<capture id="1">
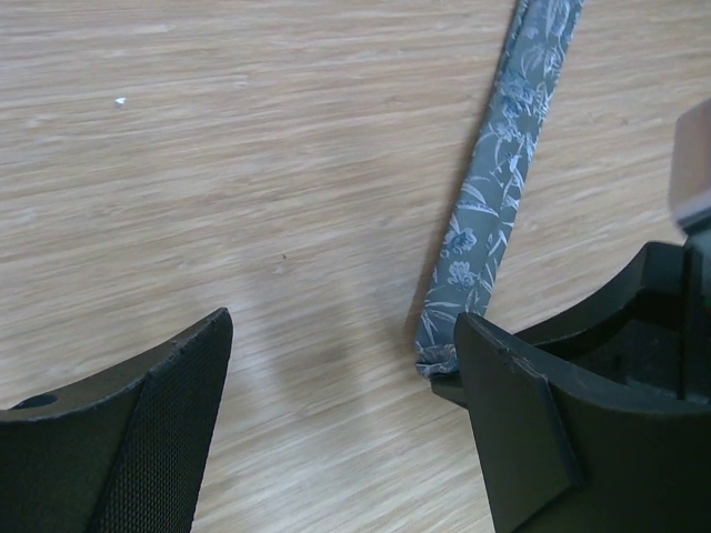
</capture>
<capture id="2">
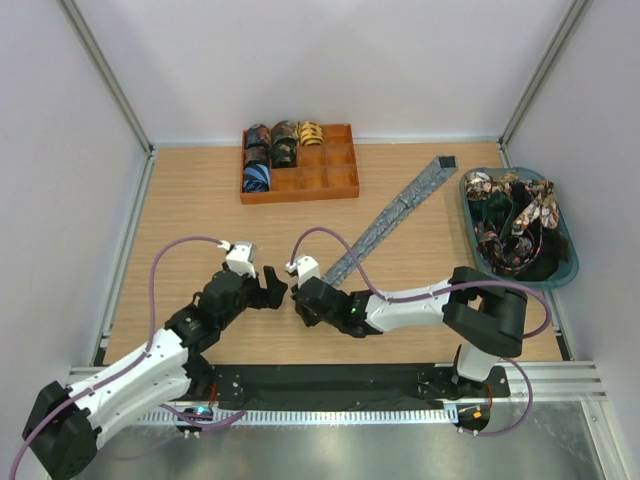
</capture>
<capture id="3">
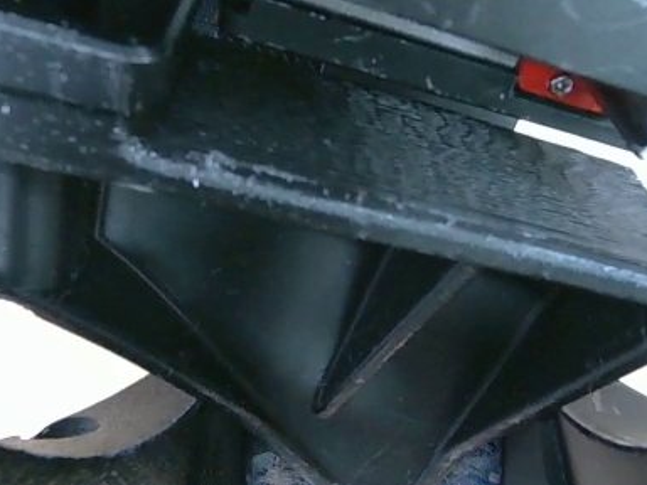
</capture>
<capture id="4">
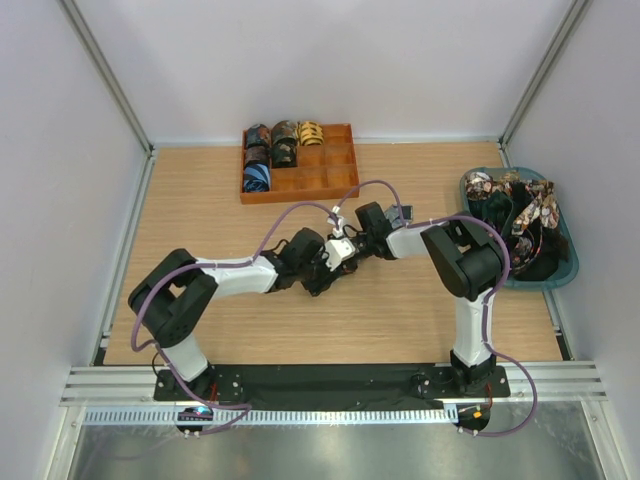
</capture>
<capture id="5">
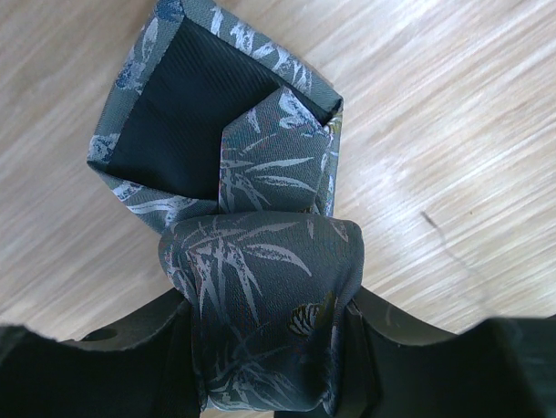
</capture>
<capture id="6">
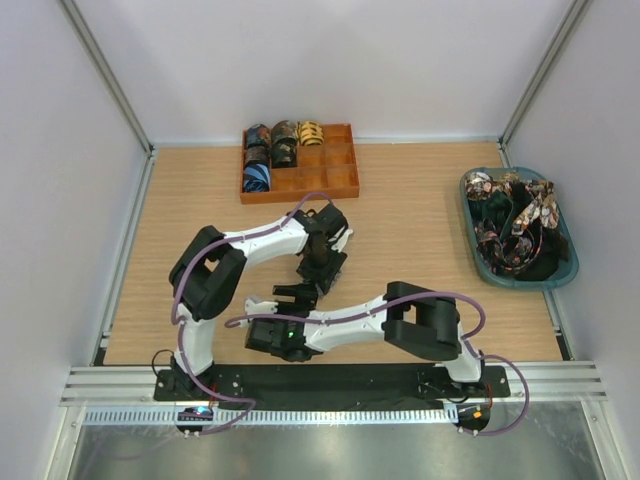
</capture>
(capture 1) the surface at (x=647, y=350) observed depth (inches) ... 4.7
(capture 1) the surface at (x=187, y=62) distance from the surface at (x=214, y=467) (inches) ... 8.2
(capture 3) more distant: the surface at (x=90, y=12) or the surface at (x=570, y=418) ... surface at (x=570, y=418)
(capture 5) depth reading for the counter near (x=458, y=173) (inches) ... 5.7
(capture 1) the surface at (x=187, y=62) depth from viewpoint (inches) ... 9.3
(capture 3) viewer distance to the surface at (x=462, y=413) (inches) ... 3.6
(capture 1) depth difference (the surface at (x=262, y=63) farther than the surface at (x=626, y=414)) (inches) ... 7.4
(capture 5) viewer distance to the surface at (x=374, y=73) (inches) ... 4.3
